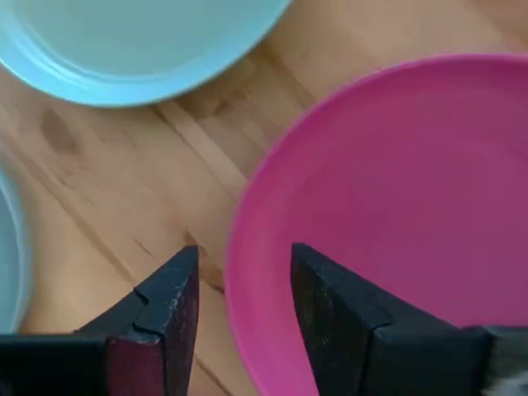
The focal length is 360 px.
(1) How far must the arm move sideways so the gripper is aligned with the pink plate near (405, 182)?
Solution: 0.084 m to the right.
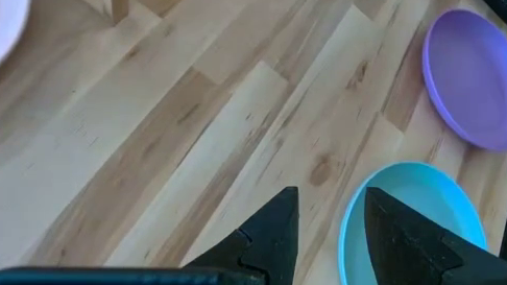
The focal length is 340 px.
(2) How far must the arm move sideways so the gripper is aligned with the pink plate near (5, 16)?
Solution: 0.218 m to the left.
